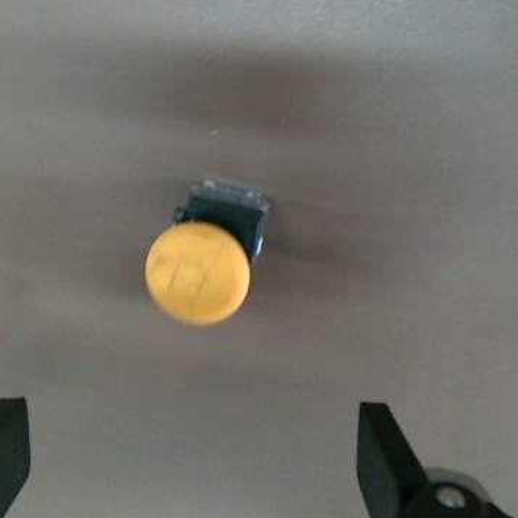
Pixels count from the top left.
The yellow button is approximately 39 millimetres in width.
Looking through the camera, the yellow button is about 204 millimetres away.
